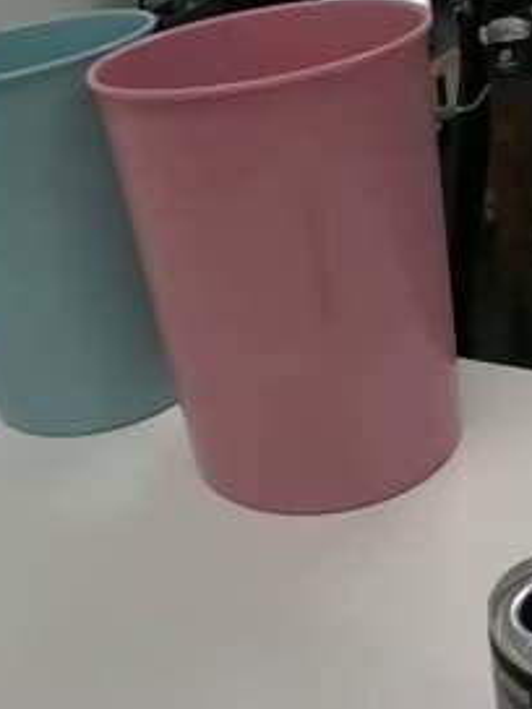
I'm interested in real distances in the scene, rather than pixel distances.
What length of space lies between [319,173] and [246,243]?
0.045 metres

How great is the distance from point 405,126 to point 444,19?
1.661 m

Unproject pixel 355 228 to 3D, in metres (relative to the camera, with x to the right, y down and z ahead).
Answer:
(0.039, -0.056, 0.445)

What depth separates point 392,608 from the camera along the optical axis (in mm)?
453

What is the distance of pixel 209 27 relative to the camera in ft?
1.772

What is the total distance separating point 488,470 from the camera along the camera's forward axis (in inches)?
20.65

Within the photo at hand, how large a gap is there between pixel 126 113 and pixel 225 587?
0.723ft

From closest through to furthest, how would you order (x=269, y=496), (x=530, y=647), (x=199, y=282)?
1. (x=530, y=647)
2. (x=199, y=282)
3. (x=269, y=496)

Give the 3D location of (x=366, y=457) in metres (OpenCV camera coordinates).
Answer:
(0.048, 0.049, 0.502)

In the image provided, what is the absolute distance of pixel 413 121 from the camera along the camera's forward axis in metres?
0.448

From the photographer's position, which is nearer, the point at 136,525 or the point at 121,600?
the point at 121,600

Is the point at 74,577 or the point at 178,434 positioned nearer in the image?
the point at 74,577

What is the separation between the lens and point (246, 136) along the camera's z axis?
0.416 metres

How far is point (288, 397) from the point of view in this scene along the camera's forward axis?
483mm

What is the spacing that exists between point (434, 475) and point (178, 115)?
230 millimetres

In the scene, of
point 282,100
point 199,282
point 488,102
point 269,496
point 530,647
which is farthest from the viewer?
point 488,102

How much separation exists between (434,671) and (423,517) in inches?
3.83

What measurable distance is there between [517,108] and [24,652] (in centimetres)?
61.6

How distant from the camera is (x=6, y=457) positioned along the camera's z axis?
61.1 centimetres

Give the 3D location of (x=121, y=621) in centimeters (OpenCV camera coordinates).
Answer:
(-6.6, 12.0, 47.2)

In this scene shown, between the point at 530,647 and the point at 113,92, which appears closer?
the point at 530,647

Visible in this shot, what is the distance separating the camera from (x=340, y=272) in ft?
1.485

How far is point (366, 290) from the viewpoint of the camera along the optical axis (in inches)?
18.15
